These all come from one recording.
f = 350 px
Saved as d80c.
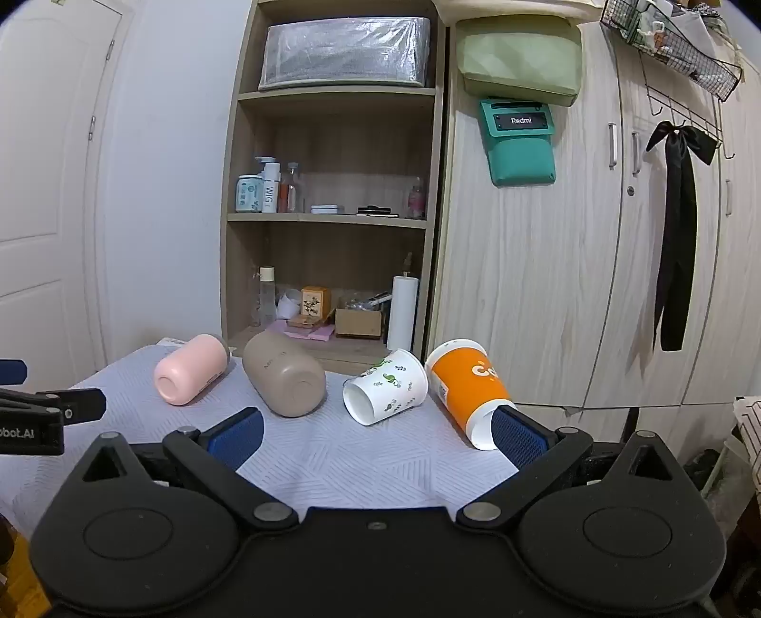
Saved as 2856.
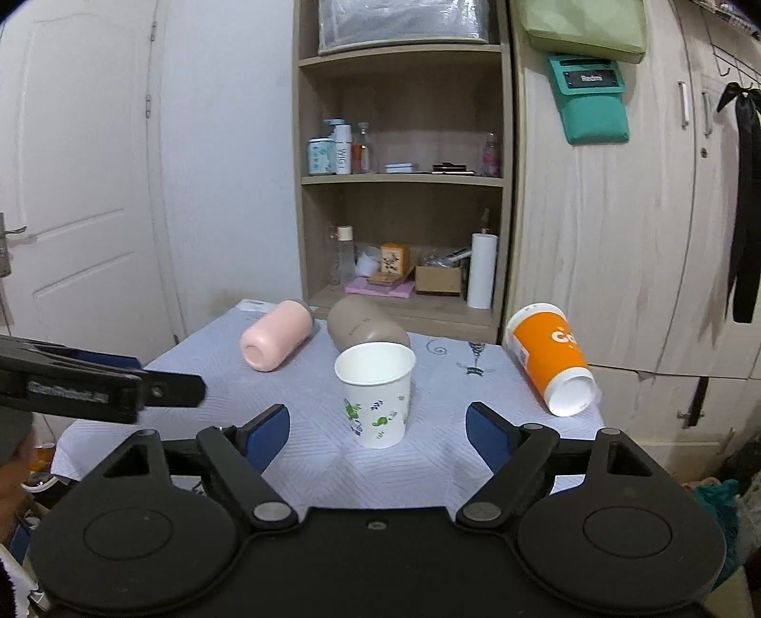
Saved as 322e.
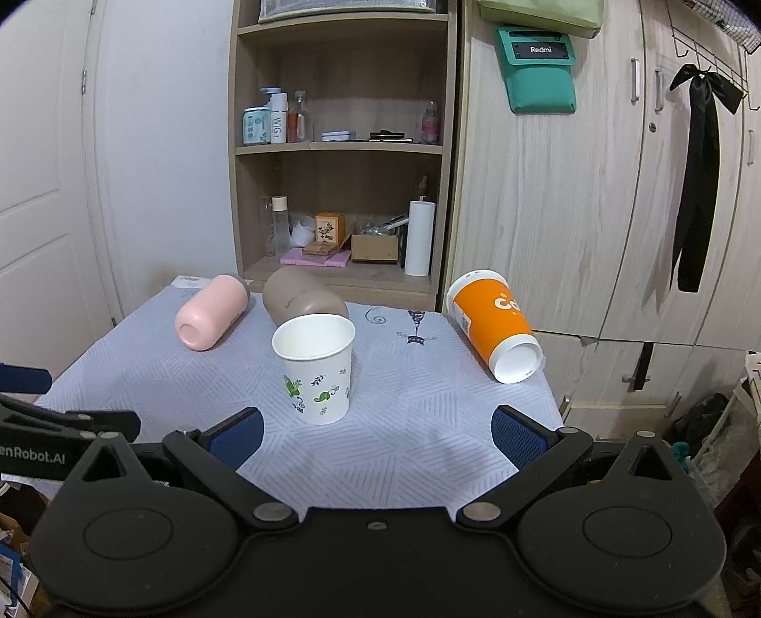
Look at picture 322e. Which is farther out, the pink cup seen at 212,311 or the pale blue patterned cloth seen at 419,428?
My answer is the pink cup.
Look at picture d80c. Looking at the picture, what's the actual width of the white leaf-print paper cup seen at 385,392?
Best guess: 2.4 in.
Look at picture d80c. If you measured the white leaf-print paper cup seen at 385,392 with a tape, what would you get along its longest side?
It comes to about 4.0 in.
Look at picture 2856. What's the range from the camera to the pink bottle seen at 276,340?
Around 16.6 in.
